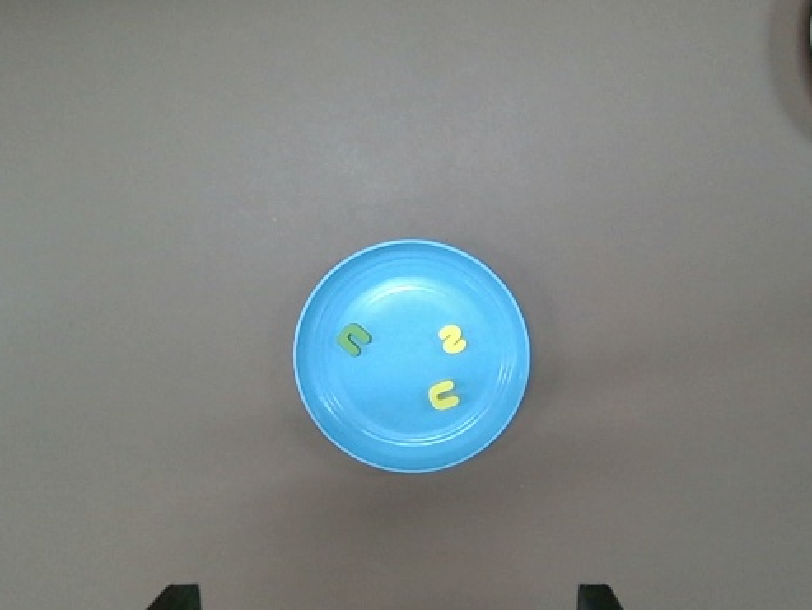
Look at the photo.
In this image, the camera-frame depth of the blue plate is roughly 56.0 centimetres.
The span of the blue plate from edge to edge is 19.8 centimetres.
